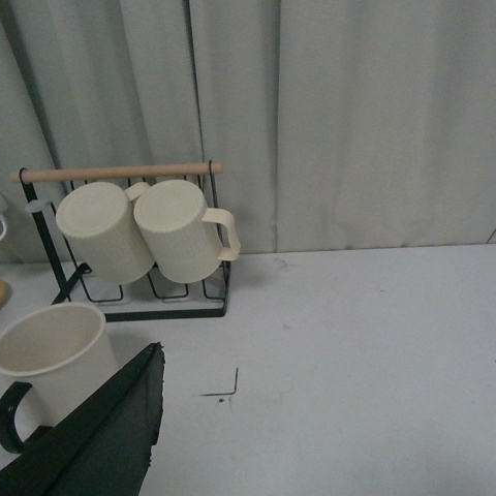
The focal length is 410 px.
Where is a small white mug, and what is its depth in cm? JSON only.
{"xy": [176, 221], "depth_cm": 41.8}
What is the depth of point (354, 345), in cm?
47.2
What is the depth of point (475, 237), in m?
0.64
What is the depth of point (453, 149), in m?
0.54
